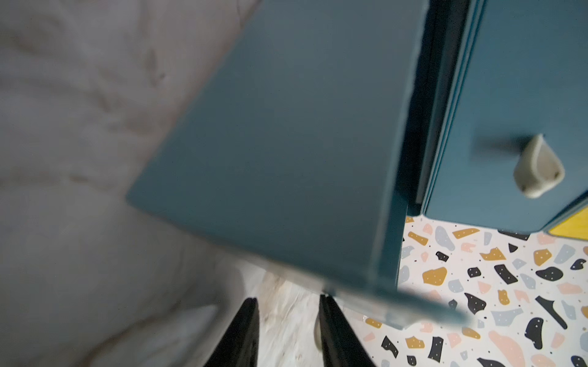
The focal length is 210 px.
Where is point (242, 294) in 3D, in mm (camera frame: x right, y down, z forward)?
(-22, 45, 96)

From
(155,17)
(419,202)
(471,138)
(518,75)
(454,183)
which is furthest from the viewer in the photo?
(419,202)

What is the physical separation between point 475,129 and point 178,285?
13.9 cm

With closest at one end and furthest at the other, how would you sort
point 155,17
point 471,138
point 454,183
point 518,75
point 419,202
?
point 155,17 → point 518,75 → point 471,138 → point 454,183 → point 419,202

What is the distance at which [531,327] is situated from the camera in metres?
0.45

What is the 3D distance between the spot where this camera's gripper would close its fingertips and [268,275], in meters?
0.02

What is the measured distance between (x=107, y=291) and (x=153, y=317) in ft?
0.05

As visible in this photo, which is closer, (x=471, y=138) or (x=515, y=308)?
(x=471, y=138)

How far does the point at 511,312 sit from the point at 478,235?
0.16 m

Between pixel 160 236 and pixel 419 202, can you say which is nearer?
pixel 160 236

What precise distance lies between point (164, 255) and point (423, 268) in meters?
0.64

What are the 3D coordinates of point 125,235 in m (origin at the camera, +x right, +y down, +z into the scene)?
(-0.043, 0.011, 0.054)

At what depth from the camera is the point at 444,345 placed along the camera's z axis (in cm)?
48.6

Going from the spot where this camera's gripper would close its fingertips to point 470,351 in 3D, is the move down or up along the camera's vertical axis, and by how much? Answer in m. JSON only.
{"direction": "down", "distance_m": 0.292}

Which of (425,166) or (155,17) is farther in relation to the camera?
(425,166)

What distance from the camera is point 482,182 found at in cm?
12.2

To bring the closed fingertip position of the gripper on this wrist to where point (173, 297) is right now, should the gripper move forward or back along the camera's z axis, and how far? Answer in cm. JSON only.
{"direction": "back", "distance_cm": 2.8}

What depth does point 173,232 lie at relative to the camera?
0.07m

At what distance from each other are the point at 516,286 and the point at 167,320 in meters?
0.71

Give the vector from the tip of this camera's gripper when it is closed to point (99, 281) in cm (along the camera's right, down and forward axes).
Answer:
(-4.7, -3.0, -4.5)

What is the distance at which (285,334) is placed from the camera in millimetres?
138

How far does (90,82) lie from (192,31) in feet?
0.11

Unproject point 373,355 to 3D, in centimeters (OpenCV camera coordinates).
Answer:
(21.7, 39.8, 53.1)

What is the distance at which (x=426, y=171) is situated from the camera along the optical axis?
13.3 centimetres

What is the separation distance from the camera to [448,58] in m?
0.08

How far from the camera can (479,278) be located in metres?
0.50

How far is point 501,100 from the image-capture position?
0.08 metres
